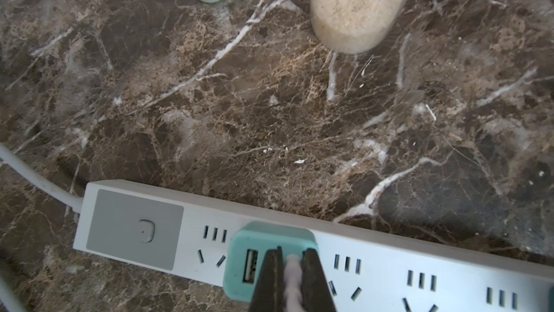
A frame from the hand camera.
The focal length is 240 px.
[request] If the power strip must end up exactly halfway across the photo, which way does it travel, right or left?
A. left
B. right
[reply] A
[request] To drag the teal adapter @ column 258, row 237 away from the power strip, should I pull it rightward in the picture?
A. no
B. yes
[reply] A
